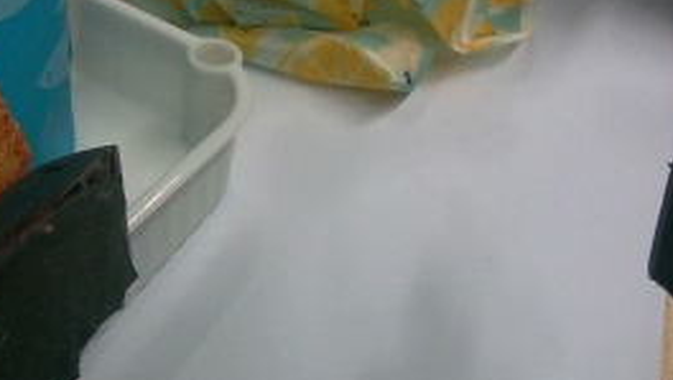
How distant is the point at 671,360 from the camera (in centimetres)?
17.0

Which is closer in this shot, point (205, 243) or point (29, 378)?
point (29, 378)

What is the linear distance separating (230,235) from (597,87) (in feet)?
0.63

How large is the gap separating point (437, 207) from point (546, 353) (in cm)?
5.7

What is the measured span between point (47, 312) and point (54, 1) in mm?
80

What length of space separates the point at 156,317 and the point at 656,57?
0.28m

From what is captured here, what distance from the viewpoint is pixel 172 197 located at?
0.442 ft

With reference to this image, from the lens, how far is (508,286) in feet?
0.59

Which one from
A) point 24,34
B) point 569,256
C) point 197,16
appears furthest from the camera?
point 197,16

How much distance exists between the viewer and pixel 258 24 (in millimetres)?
217

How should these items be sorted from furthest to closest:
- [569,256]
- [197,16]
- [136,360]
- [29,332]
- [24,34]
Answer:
[197,16], [569,256], [136,360], [24,34], [29,332]

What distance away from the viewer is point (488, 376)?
158 mm

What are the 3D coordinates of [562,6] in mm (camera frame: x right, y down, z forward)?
(130, -106, 310)

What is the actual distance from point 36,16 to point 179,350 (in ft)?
0.29

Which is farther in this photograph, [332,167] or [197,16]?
[197,16]

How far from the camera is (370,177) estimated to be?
0.649 feet

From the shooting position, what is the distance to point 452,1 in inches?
8.31

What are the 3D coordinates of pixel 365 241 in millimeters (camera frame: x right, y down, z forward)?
(9, 16, 180)

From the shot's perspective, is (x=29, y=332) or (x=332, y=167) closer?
(x=29, y=332)

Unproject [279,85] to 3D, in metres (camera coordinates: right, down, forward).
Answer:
(-0.023, -0.042, 0.220)

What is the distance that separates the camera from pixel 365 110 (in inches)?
8.68

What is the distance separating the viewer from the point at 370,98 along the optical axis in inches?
8.89

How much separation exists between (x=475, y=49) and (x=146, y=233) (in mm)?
167
